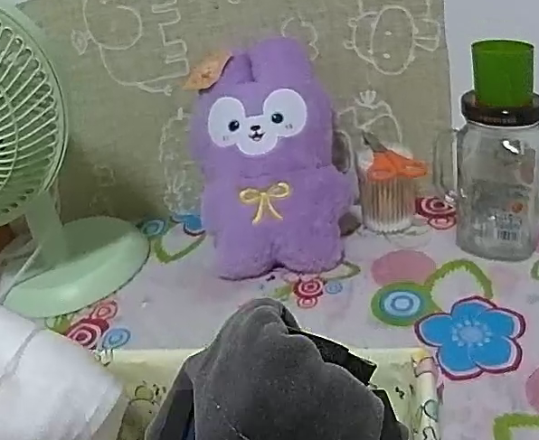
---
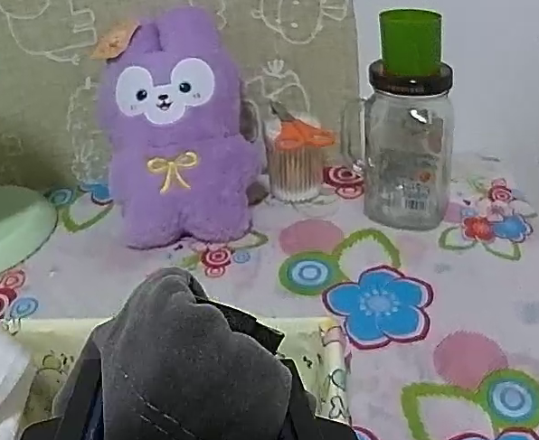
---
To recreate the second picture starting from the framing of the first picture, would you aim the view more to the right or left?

right

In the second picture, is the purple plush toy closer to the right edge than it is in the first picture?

no

